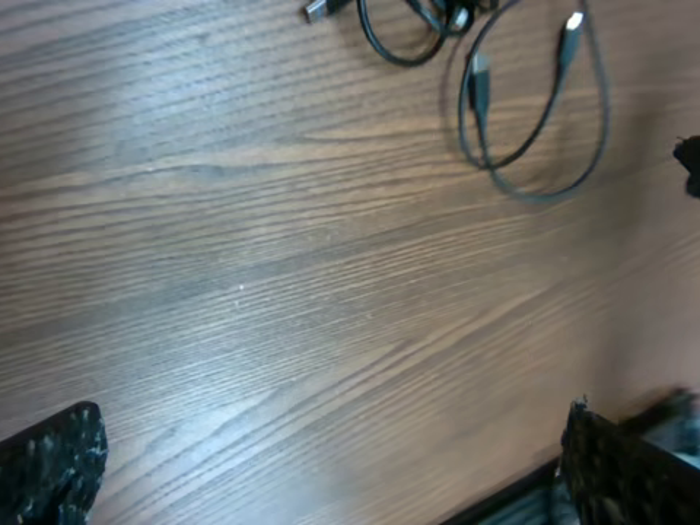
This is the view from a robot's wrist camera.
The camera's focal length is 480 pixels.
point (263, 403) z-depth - 32.3 cm
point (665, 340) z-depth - 53.5 cm
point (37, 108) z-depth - 22.3 cm
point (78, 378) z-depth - 26.4 cm
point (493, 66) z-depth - 33.5 cm
